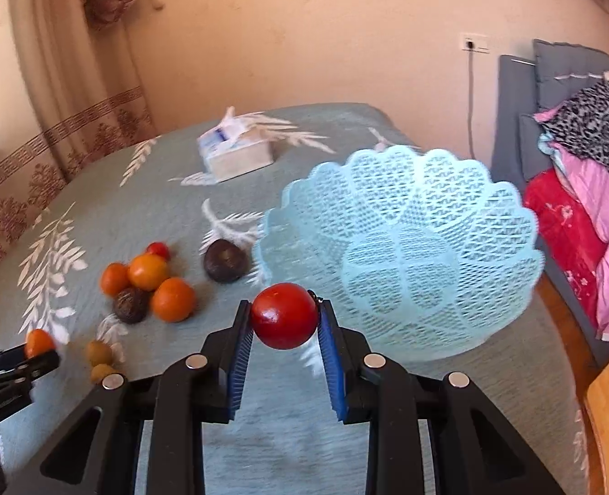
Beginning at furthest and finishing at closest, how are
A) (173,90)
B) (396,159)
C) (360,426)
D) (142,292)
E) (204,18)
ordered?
1. (173,90)
2. (204,18)
3. (396,159)
4. (142,292)
5. (360,426)

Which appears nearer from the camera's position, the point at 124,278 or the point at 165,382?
the point at 165,382

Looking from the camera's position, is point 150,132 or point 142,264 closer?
point 142,264

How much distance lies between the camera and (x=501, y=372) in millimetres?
143

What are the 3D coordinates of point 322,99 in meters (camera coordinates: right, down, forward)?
(0.086, -0.625, 1.068)

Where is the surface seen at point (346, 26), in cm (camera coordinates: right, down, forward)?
(19.3, -88.7, 86.3)

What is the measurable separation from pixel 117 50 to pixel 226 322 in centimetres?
121.9

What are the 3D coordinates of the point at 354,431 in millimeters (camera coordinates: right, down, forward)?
(33, 113, 143)

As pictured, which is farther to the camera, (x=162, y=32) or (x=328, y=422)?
(x=162, y=32)

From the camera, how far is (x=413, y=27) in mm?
857

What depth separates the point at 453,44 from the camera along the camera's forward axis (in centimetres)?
89.0

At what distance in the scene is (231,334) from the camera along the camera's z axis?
0.09 meters

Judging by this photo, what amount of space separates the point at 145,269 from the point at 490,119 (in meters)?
1.60

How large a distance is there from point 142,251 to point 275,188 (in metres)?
0.19

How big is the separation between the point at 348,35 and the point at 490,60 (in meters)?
0.75

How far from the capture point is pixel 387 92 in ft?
3.46

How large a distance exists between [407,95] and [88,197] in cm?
124.8

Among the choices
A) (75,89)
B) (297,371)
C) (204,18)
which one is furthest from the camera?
(204,18)

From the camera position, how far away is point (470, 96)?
1.05 m

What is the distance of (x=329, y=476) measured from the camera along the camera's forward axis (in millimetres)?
122

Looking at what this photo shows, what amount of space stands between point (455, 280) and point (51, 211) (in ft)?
2.39

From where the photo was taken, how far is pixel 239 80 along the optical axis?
3.230 ft

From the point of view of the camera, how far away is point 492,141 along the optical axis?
3.938 feet
